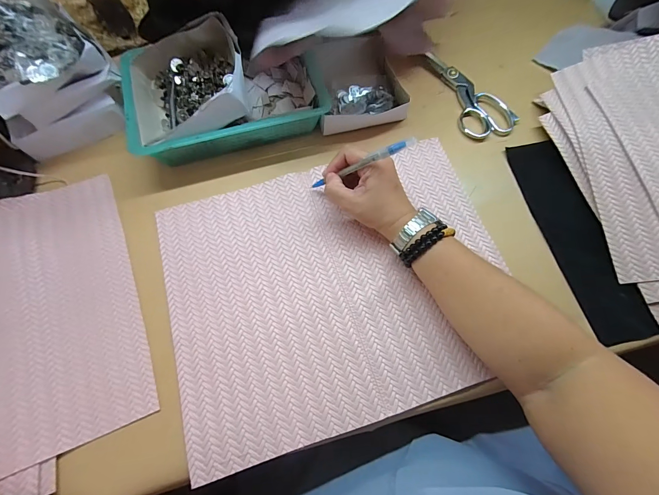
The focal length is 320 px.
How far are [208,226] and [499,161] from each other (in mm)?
394

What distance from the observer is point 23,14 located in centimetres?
33.1

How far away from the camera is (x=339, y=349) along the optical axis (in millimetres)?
346

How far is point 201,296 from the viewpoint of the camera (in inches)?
14.43

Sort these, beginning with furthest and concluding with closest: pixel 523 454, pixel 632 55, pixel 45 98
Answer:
pixel 632 55
pixel 45 98
pixel 523 454

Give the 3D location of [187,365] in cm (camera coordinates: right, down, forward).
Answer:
(-15.2, 12.6, 33.8)

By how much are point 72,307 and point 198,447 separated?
21.2 centimetres

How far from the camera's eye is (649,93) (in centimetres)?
38.9

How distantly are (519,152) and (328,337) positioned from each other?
0.355 metres

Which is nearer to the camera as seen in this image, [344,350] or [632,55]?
[344,350]

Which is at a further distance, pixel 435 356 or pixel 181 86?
pixel 181 86

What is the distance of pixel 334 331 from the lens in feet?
1.157

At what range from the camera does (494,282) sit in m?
0.291

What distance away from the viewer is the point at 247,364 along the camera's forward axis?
1.113ft

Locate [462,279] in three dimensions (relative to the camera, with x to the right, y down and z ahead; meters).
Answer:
(0.128, 0.031, 0.305)

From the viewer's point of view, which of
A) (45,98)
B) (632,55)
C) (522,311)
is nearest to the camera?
(522,311)

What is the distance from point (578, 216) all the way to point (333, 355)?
344 mm

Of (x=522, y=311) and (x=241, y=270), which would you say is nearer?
(x=522, y=311)

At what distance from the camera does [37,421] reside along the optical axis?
310 mm

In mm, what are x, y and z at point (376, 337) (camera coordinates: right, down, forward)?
(52, 99, 350)

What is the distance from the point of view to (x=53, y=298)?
14.13 inches

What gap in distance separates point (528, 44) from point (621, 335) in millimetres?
450

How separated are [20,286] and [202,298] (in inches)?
7.95
